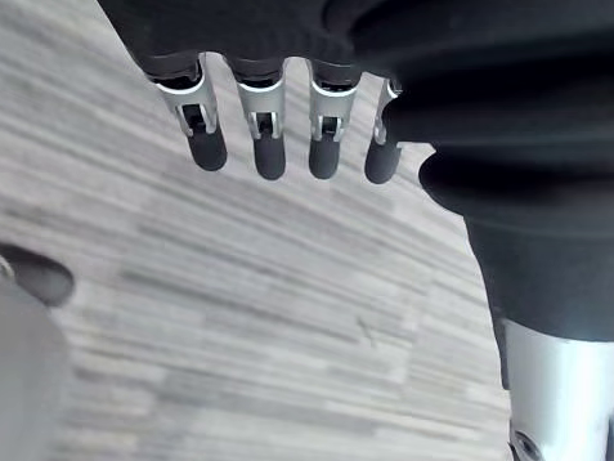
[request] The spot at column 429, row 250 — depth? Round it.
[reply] Roughly 79 cm.
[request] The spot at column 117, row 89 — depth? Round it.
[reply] Roughly 52 cm.
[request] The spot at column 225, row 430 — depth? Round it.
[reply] Roughly 61 cm.
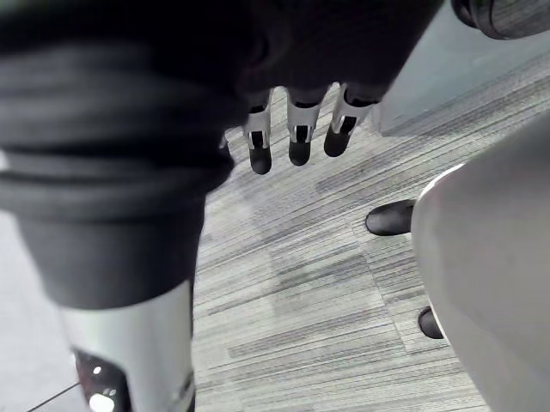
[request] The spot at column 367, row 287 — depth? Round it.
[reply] Roughly 61 cm.
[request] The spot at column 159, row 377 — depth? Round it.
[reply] Roughly 6 cm.
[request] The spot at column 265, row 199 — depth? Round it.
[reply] Roughly 70 cm.
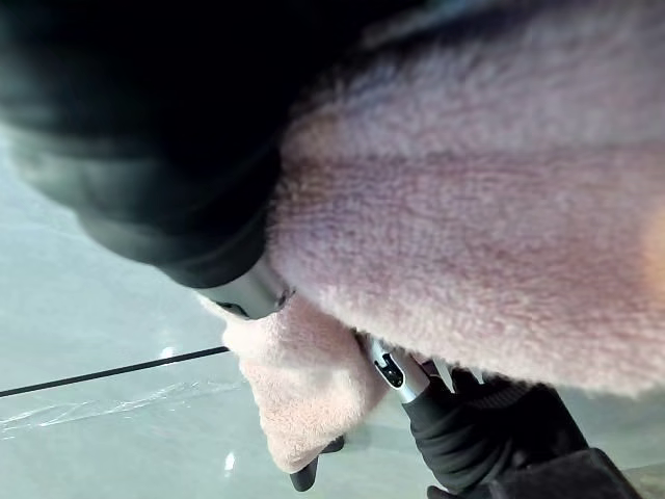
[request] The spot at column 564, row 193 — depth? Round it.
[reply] Roughly 6 cm.
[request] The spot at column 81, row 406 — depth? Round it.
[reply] Roughly 35 cm.
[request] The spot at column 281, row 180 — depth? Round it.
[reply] Roughly 7 cm.
